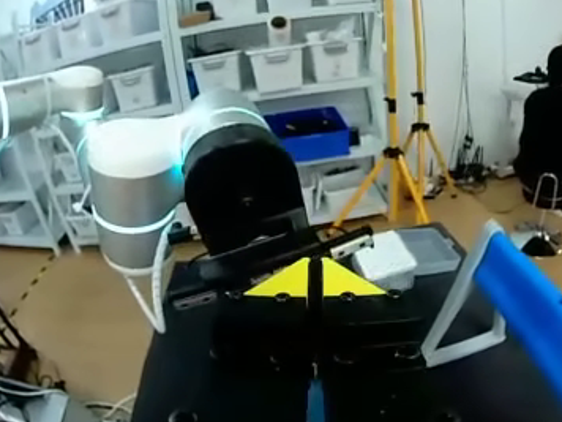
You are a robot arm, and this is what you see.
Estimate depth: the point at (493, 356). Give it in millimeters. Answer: 441mm
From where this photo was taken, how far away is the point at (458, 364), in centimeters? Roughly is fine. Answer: 46cm
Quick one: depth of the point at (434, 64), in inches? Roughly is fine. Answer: 83in
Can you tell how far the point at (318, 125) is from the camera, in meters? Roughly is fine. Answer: 2.12m
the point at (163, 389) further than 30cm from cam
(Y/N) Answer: Y
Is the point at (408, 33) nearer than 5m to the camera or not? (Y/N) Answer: Y
